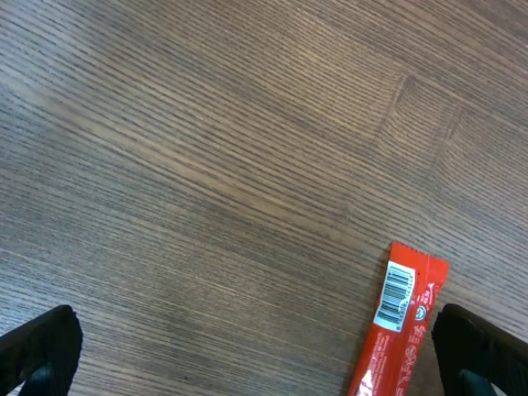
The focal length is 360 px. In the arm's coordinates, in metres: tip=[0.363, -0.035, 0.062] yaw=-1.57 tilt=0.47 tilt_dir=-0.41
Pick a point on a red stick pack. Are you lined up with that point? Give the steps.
Red stick pack: at (416, 274)
Going straight down, the gripper lands at: (226, 266)
Gap right in the picture ≈ 0.096 m
Gap up in the picture ≈ -0.007 m
Picture right, in the arm's axes = (cos(yaw), sin(yaw)) = (cos(-1.57), sin(-1.57)) = (0.001, -1.000)
Picture up, in the arm's axes = (-sin(yaw), cos(yaw)) = (1.000, 0.001)
Move = gap right * picture right + gap up * picture up = 0.096 * (0.001, -1.000) + (-0.007) * (1.000, 0.001) = (-0.007, -0.096) m
New position = tip + move = (0.363, -0.035) + (-0.007, -0.096) = (0.356, -0.131) m
Length of the move = sqrt((-0.007)^2 + (-0.096)^2) = 0.096 m
Lined up (within 0.02 m)? 0.096 >= 0.02, so no
